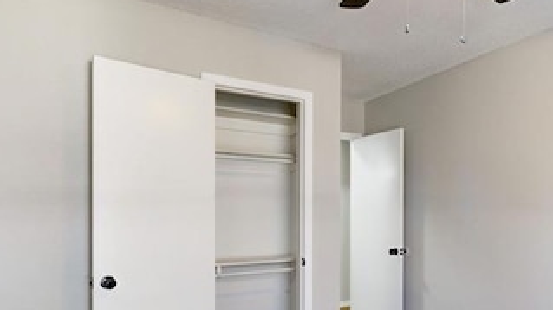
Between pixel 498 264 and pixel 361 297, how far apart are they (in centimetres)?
162

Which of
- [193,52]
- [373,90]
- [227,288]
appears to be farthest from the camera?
[373,90]

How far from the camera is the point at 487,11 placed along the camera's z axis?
2374 millimetres

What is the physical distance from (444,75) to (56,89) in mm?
2678

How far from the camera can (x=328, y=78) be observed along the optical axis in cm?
309

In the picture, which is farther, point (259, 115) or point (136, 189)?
point (259, 115)

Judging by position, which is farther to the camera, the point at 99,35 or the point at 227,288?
the point at 227,288

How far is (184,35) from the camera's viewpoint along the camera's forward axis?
2777 mm

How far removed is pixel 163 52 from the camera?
107 inches

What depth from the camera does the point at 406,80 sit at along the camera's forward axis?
3673mm

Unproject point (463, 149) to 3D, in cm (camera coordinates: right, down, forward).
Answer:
(150, -5, 306)

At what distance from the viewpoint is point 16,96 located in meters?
2.40

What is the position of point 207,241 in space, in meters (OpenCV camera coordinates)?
(-0.38, 0.53, 2.55)

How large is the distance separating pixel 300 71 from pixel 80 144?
1414 mm

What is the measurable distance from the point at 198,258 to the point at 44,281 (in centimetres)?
73

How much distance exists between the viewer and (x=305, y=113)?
297 cm

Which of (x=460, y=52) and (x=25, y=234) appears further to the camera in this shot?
(x=460, y=52)

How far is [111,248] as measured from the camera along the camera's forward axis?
2312mm

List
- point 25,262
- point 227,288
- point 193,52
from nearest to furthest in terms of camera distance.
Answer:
1. point 25,262
2. point 193,52
3. point 227,288

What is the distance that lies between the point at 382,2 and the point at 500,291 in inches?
82.8

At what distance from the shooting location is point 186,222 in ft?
8.23

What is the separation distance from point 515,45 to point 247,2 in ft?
5.96

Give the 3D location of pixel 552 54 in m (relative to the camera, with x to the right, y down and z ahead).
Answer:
(1.79, -0.66, 2.44)
